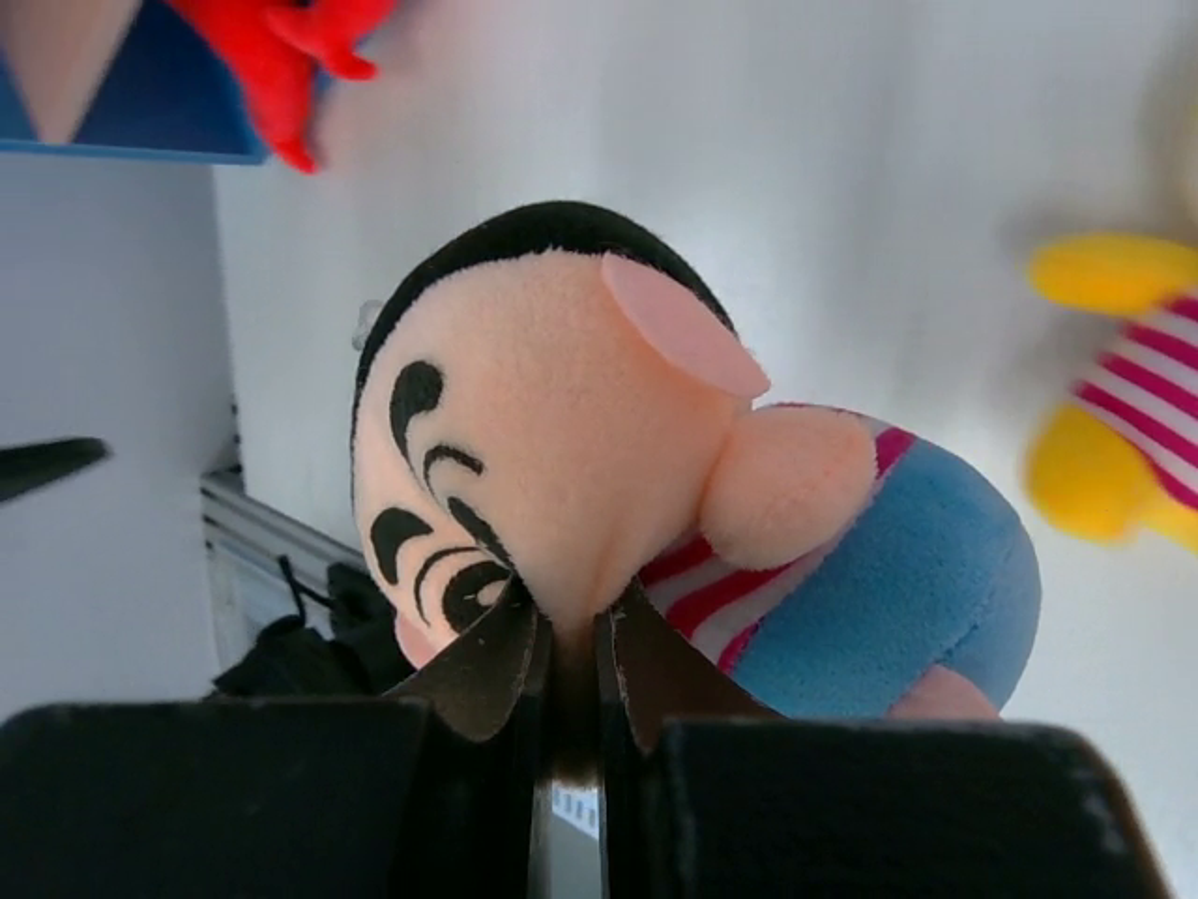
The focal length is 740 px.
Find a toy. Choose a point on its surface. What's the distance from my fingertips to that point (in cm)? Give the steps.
Where the fingertips would meet: pixel (580, 555), depth ≈ 14.9 cm
Toy: pixel (1112, 467), depth ≈ 22.4 cm
Forward = object depth − fingertip depth = 22.4 − 14.9 = 7.5 cm
Right of the fingertips ≈ 16.2 cm
Down from the fingertips ≈ -1.7 cm
Total distance = √(forward² + right² + down²) = √(7.5² + 16.2² + (-1.7)²) = 17.9 cm
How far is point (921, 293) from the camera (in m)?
0.304
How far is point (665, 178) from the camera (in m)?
0.358
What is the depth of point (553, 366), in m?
0.107
